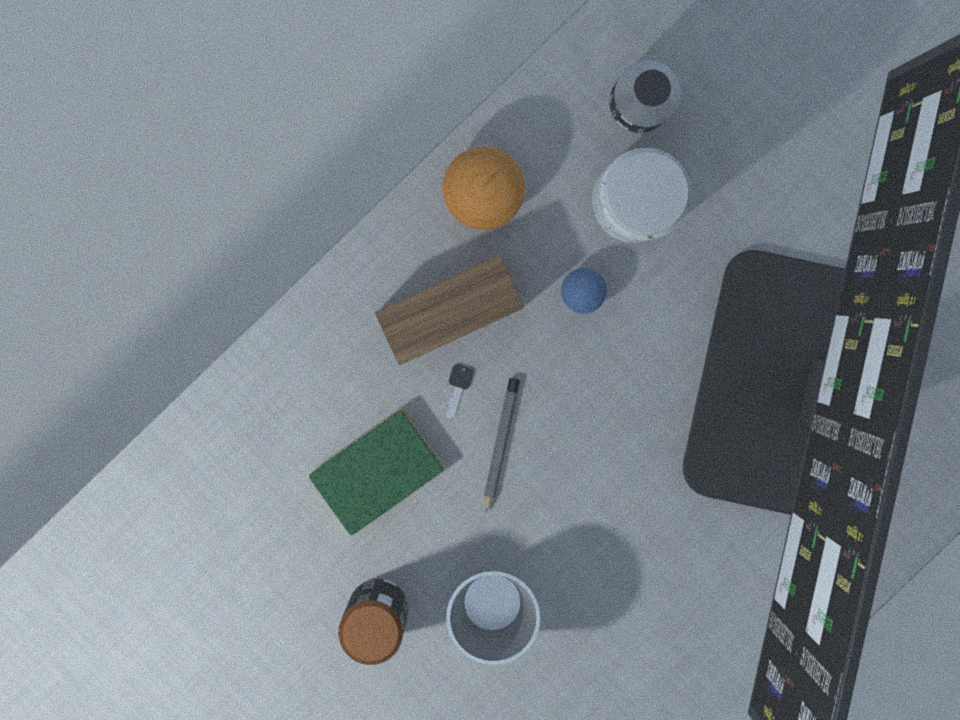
For the log: distance between the ball at x=584, y=290 and the surface at x=513, y=649 in m? -> Looks like 0.31 m.
For the log: distance between the can at x=373, y=622 and the monitor at x=837, y=395 in m? -> Looks like 0.42 m.
For the log: distance between the pencil at x=501, y=441 and the surface at x=460, y=558 in m? -> Looks like 0.11 m.
